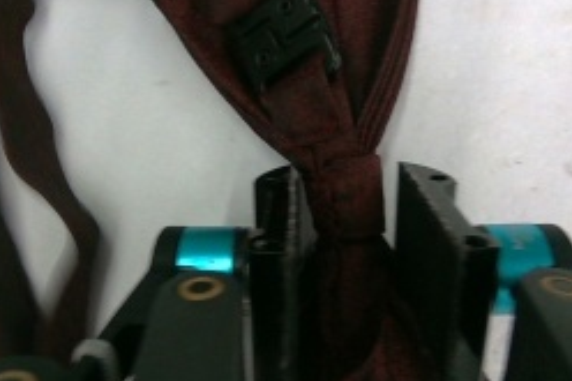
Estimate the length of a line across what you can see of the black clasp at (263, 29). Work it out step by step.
Actual size ≈ 1.8 cm
Opposite edges: (229, 43), (319, 7)
Size in the image = √((319 - 229)² + (43 - 7)²) = 97 px
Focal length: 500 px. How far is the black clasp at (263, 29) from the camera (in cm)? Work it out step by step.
Depth = focal length × actual size / size in the image = 500 × 1.8 / 97 = 9.3 cm
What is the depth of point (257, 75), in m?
0.094
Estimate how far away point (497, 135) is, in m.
0.116
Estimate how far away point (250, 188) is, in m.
0.096
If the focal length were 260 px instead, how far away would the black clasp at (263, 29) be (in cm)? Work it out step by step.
Depth = focal length × actual size / size in the image = 260 × 1.8 / 97 = 4.8 cm
